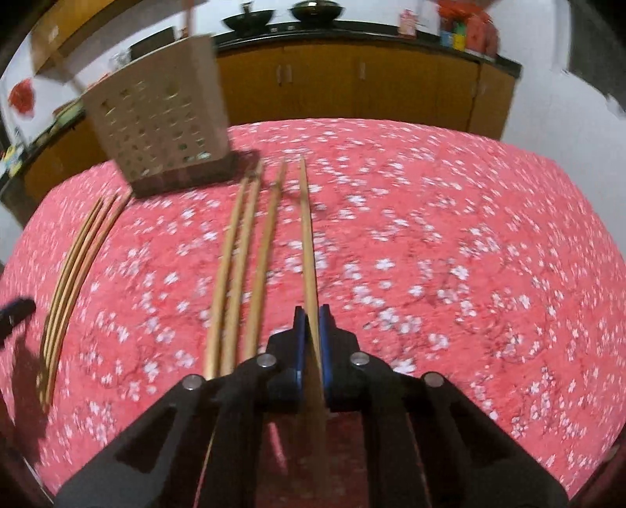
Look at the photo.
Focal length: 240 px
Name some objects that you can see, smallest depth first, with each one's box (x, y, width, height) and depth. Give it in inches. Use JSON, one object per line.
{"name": "beige perforated utensil holder", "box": [82, 35, 152, 162], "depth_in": 6.0}
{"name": "wooden cabinet", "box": [432, 55, 47, 76], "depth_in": 37.0}
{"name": "wooden cabinet", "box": [218, 47, 70, 78], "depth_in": 38.7}
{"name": "wooden cabinet", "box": [282, 43, 76, 75], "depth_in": 39.9}
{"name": "wooden cabinet", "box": [354, 46, 83, 79], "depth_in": 40.5}

